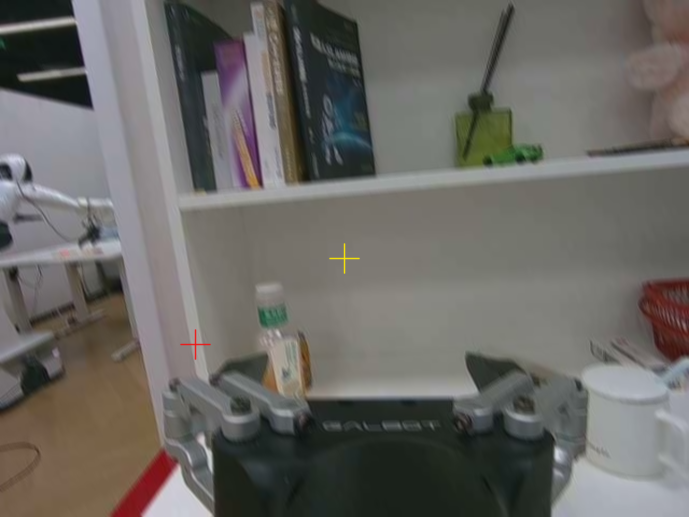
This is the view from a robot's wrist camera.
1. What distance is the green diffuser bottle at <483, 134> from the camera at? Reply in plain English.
The green diffuser bottle at <483, 134> sits about 70.1 cm away.
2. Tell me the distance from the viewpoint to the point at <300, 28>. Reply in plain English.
55.7 cm or so.
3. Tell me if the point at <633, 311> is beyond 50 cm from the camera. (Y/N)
Y
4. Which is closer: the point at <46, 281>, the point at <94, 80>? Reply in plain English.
The point at <94, 80> is the nearer one.
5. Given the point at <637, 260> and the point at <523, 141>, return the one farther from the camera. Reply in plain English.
My answer is the point at <637, 260>.
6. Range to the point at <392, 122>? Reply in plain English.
Roughly 74.4 cm.
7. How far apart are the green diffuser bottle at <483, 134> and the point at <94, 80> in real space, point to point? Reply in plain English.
About 64.2 cm.
